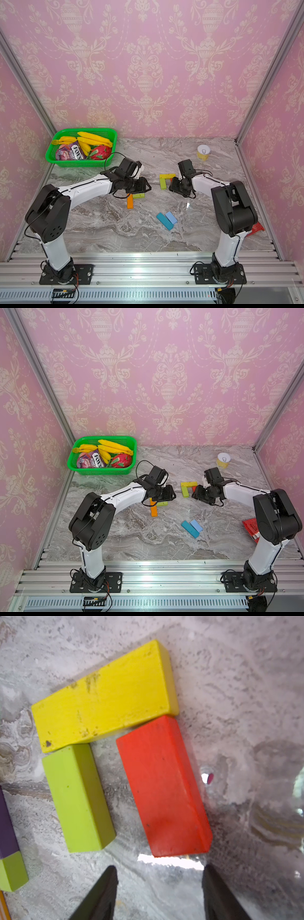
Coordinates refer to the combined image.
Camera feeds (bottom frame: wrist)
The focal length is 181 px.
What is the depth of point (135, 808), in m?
0.11
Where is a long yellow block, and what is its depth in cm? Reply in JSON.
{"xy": [106, 696], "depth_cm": 8.8}
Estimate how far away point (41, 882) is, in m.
0.17
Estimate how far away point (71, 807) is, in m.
0.11
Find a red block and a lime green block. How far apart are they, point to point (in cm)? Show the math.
Red block: at (164, 786), depth ≈ 8.3 cm
Lime green block: at (78, 796), depth ≈ 10.7 cm
Gap in the image plane ≈ 5.1 cm
Depth gap = 10.7 − 8.3 = 2.4 cm
Straight-line distance = √(gap in the image plane² + depth gap²) = √(5.1² + 2.4²) = 5.6 cm
